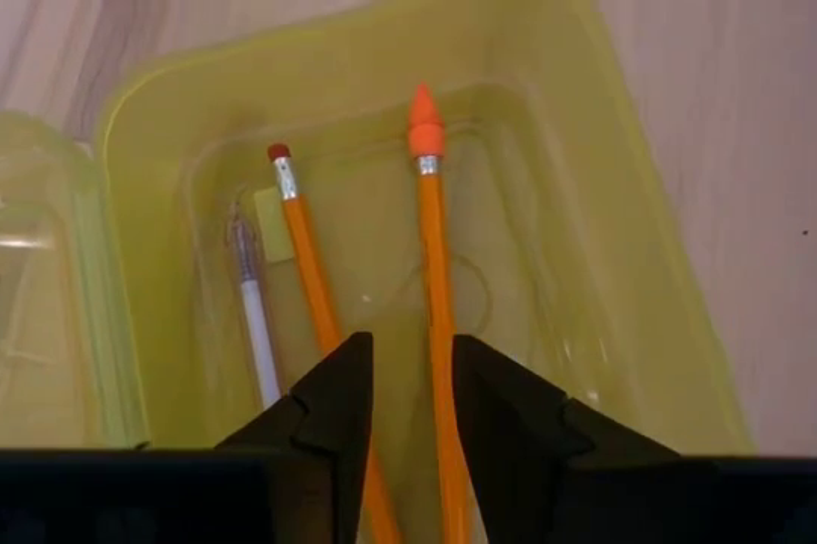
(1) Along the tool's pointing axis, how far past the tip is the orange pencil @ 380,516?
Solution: ~1.1 cm
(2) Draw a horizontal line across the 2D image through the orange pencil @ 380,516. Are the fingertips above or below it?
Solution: above
